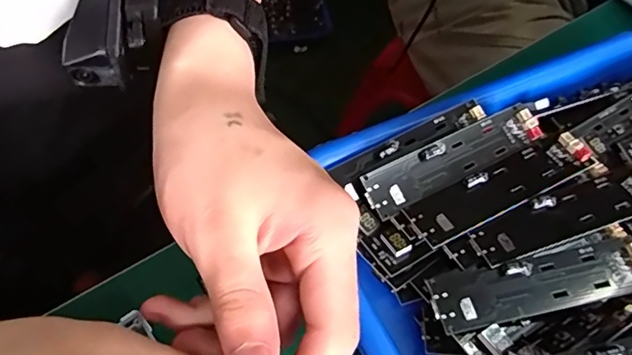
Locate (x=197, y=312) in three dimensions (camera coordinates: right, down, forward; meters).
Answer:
(-0.048, 0.054, 0.202)

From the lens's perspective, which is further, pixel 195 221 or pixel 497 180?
pixel 497 180

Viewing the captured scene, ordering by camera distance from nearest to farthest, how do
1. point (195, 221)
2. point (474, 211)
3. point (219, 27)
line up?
point (195, 221)
point (219, 27)
point (474, 211)

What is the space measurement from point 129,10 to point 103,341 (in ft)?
0.45

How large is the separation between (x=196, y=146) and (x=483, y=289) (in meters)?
0.14

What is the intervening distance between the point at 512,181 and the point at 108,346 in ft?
0.64

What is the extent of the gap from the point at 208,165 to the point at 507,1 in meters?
0.49

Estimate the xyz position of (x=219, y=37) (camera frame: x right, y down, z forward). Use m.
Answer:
(-0.043, -0.062, 0.223)

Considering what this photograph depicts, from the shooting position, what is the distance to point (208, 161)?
0.18 metres

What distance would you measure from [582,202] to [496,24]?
367 millimetres

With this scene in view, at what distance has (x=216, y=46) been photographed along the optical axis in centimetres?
22.0

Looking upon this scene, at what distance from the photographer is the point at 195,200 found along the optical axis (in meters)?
0.18

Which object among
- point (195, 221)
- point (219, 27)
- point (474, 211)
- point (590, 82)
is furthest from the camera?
point (590, 82)

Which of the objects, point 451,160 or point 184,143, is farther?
point 451,160

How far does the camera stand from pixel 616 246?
0.24 metres

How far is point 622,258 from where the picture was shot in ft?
0.78

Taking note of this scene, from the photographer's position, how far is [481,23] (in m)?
0.58

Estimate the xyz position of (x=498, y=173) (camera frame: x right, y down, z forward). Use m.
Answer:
(0.086, -0.002, 0.259)

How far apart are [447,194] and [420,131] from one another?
3.6 cm

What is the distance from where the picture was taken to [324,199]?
186 millimetres

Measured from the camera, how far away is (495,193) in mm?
255

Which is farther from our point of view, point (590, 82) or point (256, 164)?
point (590, 82)

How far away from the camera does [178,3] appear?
0.23m
